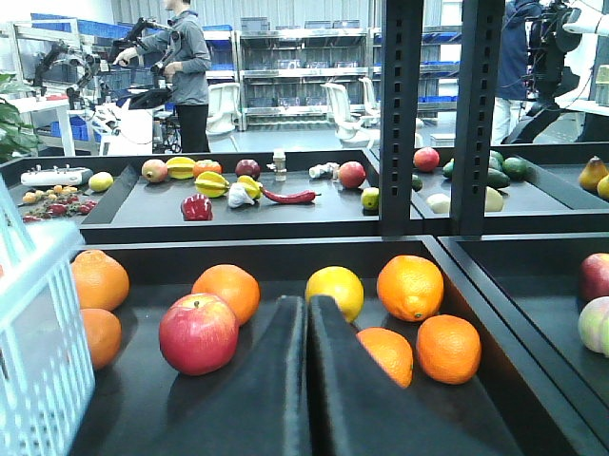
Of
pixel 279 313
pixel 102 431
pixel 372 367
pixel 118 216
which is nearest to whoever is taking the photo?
pixel 372 367

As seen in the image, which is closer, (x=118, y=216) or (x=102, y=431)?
(x=102, y=431)

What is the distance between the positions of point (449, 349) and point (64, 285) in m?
0.408

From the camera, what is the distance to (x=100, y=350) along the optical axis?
595 mm

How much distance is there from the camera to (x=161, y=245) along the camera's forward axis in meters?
0.839

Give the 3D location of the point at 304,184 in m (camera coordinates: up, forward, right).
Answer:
(0.096, 1.488, 0.010)

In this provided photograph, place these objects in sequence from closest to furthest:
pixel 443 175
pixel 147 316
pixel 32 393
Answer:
pixel 32 393 → pixel 147 316 → pixel 443 175

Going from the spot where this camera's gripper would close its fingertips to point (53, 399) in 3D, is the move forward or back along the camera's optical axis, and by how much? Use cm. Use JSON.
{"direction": "forward", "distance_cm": 28.8}

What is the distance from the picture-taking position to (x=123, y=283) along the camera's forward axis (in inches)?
29.92

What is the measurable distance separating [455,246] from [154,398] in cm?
51.7

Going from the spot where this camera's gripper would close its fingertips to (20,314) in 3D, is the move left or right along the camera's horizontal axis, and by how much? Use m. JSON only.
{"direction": "left", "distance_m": 0.205}

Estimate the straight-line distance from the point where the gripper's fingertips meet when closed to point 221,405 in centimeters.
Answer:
4.8

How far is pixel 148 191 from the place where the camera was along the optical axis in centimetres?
146.3

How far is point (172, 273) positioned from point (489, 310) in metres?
0.522

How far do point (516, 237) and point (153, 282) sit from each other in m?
0.636

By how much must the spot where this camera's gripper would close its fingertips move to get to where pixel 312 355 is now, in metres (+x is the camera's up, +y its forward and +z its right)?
(0.000, -0.018, 0.002)

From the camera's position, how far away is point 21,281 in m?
0.361

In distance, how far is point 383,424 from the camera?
0.221 ft

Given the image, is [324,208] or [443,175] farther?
[443,175]

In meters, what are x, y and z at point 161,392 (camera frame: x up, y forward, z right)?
(-0.211, 0.575, -0.167)

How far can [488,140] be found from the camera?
798 mm

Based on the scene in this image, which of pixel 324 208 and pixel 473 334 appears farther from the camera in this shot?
pixel 324 208

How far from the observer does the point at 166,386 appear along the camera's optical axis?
586 millimetres

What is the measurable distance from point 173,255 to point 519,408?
1.890ft

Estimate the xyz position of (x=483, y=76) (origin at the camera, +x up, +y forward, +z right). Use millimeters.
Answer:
(223, 771, 291)

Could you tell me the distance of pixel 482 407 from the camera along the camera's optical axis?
538mm

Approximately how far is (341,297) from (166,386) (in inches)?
9.86
